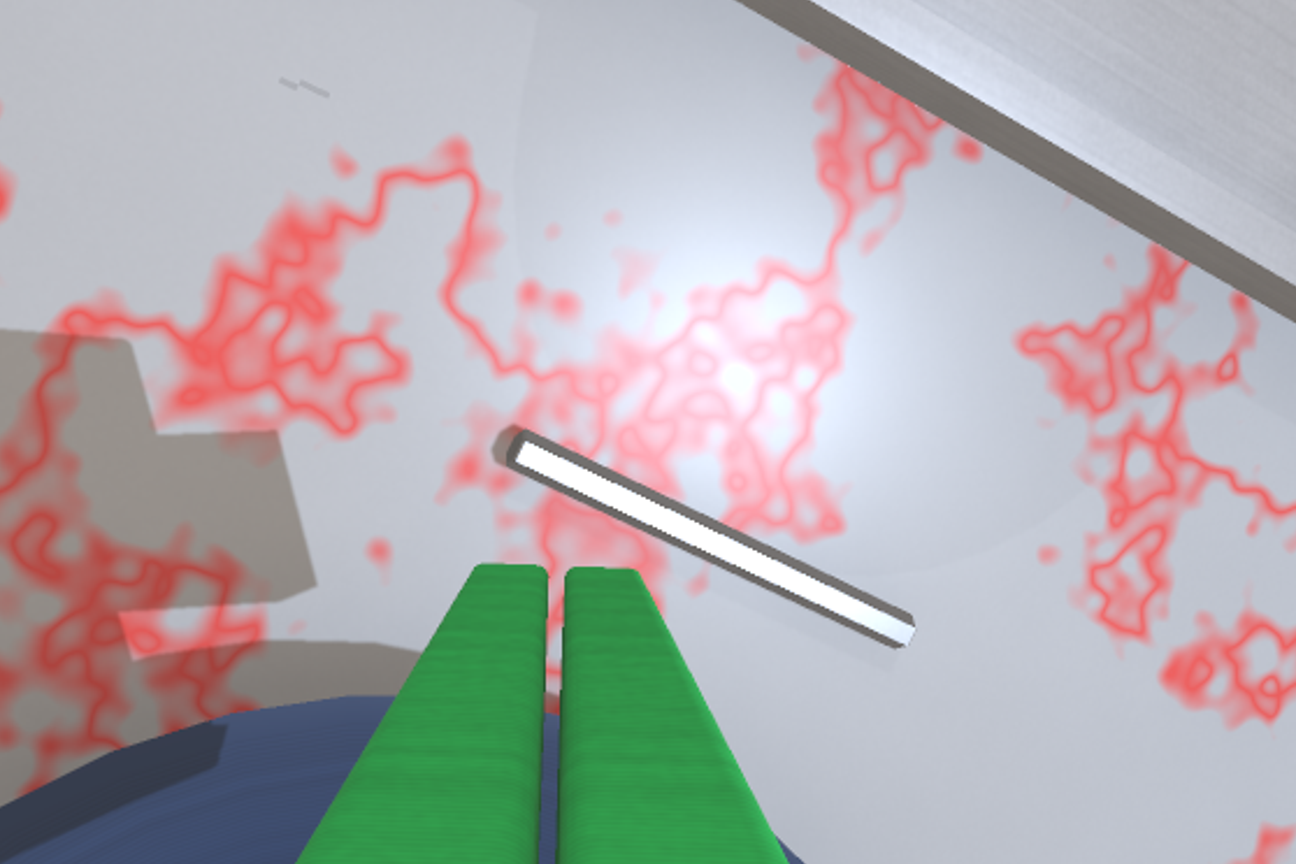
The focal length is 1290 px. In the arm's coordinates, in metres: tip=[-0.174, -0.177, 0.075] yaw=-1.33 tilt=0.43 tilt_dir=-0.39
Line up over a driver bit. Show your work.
Driver bit: at (707, 537)
Where the gripper would land: (412, 455)
Gap right in the image ≈ 0.036 m
Gap up in the image ≈ -0.010 m
Image right, in the arm's axes = (cos(yaw), sin(yaw)) = (cos(-1.33), sin(-1.33)) = (0.238, -0.971)
Image up, in the arm's axes = (-sin(yaw), cos(yaw)) = (0.971, 0.238)
Move = gap right · image right + gap up · image up = 0.036 · (0.238, -0.971) + (-0.010) · (0.971, 0.238) = (-0.001, -0.037) m
Target = tip + move = (-0.174, -0.177) + (-0.001, -0.037) = (-0.175, -0.214) m
Distance to move = √((-0.001)² + (-0.037)²) = 0.037 m
Lined up before the move (within 0.02 m)? 0.037 ≥ 0.02, so no
